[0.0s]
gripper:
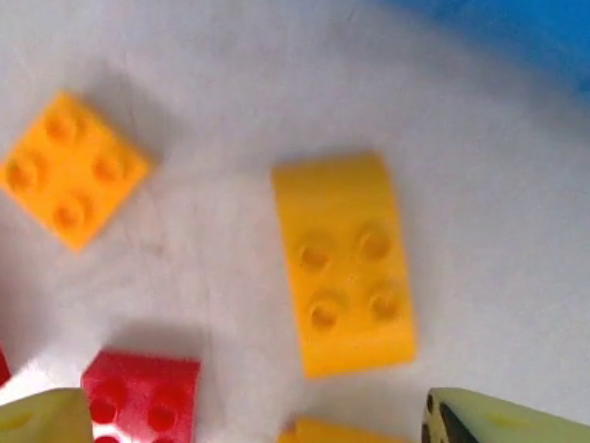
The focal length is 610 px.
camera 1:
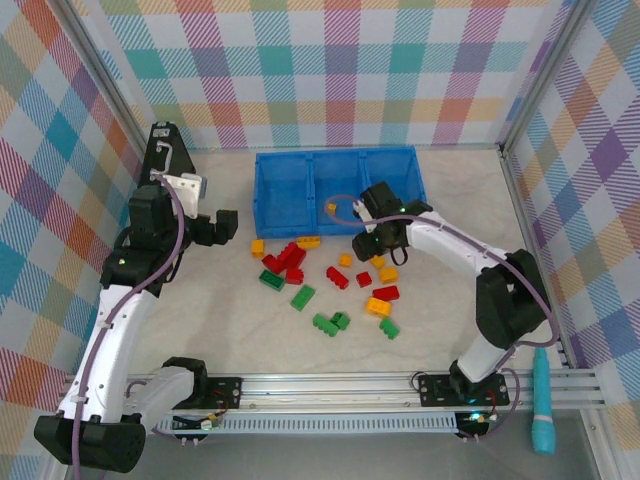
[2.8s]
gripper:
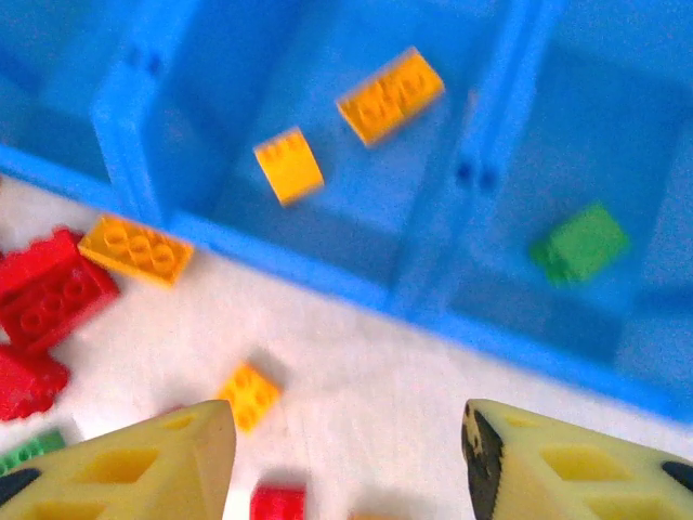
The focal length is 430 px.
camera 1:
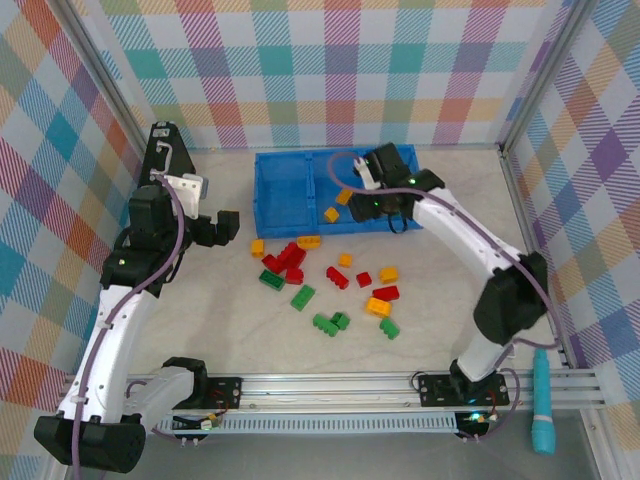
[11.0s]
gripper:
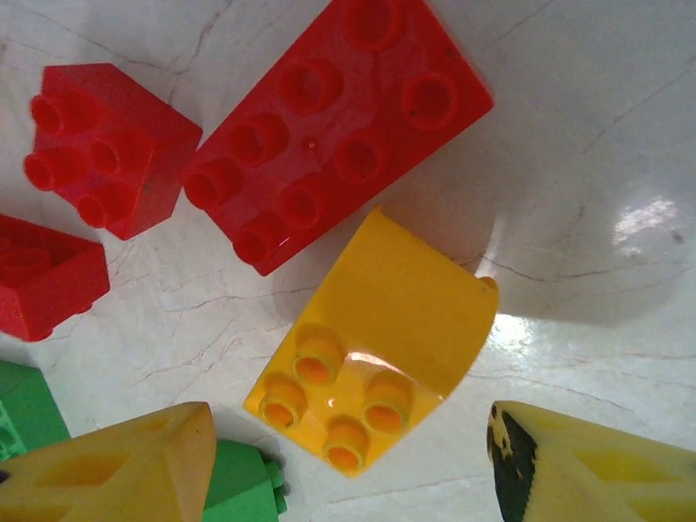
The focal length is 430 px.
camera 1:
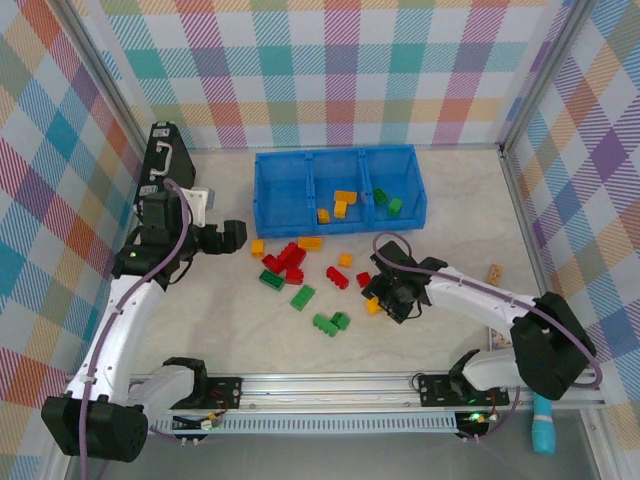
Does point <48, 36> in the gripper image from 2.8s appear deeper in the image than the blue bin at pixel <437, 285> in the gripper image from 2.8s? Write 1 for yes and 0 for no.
1

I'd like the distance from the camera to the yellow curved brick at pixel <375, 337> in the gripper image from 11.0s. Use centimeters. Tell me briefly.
It's roughly 8 cm from the lens.

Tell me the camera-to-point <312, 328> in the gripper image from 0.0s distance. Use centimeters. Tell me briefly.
Maybe 16 cm.

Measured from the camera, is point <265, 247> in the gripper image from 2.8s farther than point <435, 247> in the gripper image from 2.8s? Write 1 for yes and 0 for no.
1

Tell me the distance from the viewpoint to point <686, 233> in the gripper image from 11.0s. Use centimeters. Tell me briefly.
Somewhere near 9 cm.

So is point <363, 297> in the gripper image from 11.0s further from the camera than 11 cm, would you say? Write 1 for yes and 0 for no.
0

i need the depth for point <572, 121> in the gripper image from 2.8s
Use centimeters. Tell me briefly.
Its depth is about 29 cm.

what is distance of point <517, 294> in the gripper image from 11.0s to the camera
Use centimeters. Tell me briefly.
11 cm, roughly.

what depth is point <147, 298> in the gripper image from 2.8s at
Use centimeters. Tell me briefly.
Maybe 28 cm.

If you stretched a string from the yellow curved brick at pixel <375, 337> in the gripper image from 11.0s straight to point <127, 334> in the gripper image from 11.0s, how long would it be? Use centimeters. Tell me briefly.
12 cm

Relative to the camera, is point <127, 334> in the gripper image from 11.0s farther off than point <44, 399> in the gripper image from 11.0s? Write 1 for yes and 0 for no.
0

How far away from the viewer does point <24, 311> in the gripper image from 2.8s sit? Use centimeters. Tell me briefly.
It's 26 cm away.

